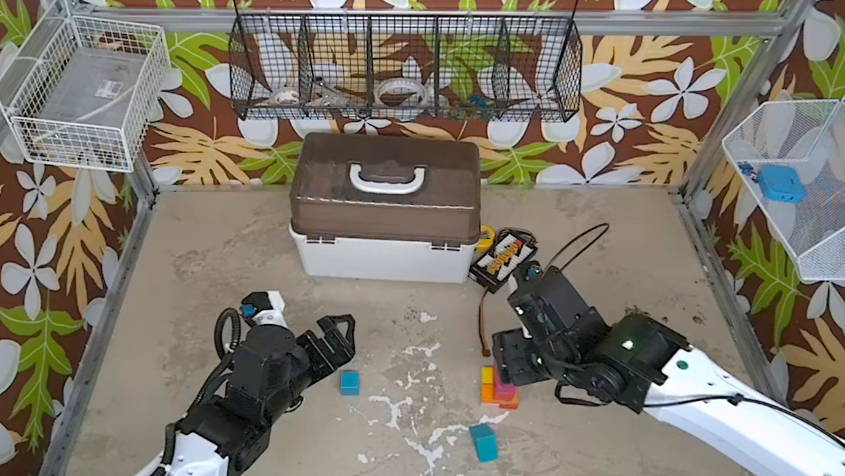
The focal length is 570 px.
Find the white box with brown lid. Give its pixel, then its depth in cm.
(362, 206), 90.8 cm
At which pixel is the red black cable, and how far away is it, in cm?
(484, 294), 105.0 cm
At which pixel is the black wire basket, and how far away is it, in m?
(305, 55), 0.980 m
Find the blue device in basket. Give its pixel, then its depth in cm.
(779, 183), 87.4 cm
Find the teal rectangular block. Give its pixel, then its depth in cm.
(485, 441), 87.7 cm
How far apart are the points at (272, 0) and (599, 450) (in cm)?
88.9
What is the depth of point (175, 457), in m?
0.549
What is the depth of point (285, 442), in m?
0.890
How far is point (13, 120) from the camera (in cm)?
75.3
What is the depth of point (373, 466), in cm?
86.5
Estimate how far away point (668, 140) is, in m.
1.178
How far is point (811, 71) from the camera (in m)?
0.915
